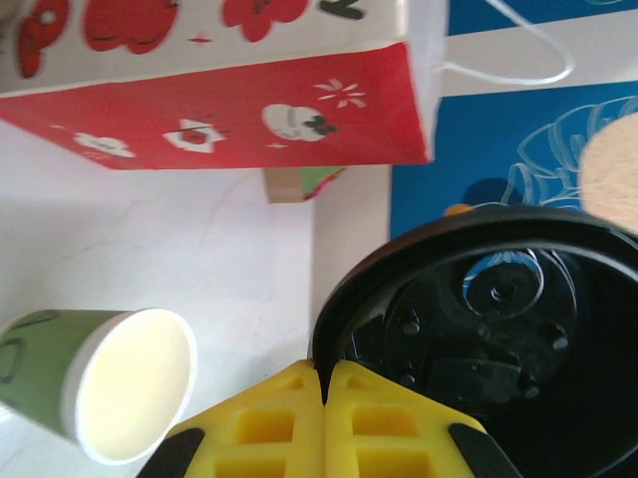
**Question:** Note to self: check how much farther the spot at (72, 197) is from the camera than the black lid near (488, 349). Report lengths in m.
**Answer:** 0.199 m.

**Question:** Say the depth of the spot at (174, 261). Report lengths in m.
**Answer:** 0.405 m.

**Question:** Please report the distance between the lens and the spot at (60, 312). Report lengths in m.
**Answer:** 0.258 m.

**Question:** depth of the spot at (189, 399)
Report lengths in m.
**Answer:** 0.433 m.

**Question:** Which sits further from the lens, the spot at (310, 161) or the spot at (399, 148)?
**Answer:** The spot at (310, 161).

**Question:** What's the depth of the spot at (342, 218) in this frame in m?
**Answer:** 0.797 m.

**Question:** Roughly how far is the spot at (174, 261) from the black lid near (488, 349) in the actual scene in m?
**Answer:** 0.361 m.

